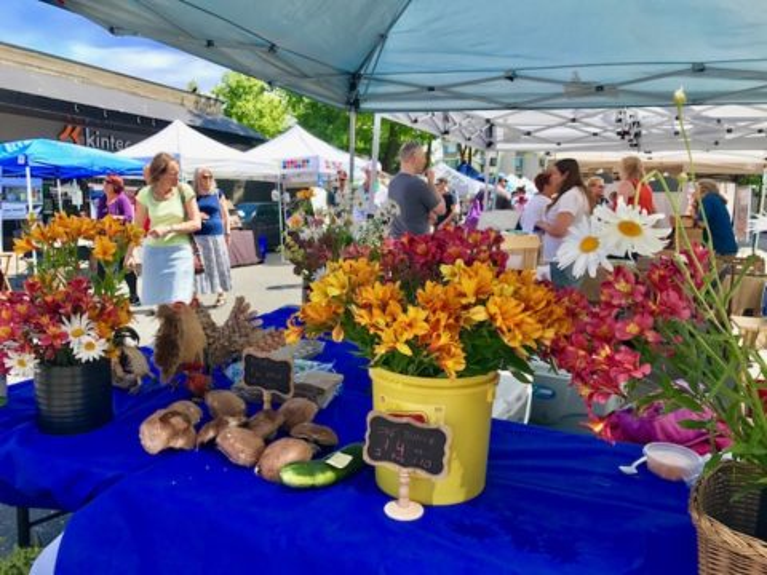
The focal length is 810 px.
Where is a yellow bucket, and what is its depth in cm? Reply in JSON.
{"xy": [441, 411], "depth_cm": 142.3}
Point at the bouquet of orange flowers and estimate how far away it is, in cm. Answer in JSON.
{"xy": [435, 305], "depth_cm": 135.6}
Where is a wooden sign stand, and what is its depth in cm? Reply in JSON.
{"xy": [406, 456], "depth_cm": 141.8}
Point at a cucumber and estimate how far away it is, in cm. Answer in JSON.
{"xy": [323, 468], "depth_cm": 153.1}
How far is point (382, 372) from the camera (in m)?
1.452
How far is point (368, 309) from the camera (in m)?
1.392
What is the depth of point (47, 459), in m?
1.643
